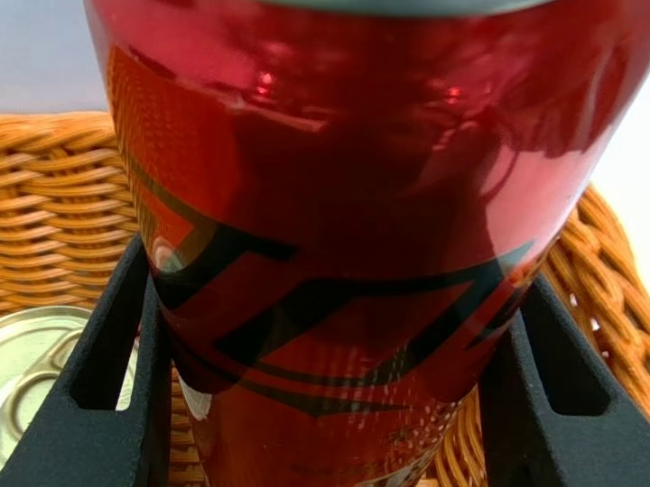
Could you estimate how far point [19, 378] is from the camera in cm? Number only. 15.8
Could you estimate how far point [39, 209] is from the camera in cm? Number only. 17.6
Is point [603, 382] more than 20 centimeters from where the picture was taken? Write 1 for yes and 0 for no. 0
how far point [603, 382] from point [465, 445]
Measure in cm. Number only. 9.2
Which has the larger distance to the camera, point [0, 290] or point [72, 337]? point [0, 290]
Could you estimate how far point [447, 482] is from the camera in cm? Number only. 18.1
Depth to point [465, 445], please. Measure in cm. Number only. 17.5
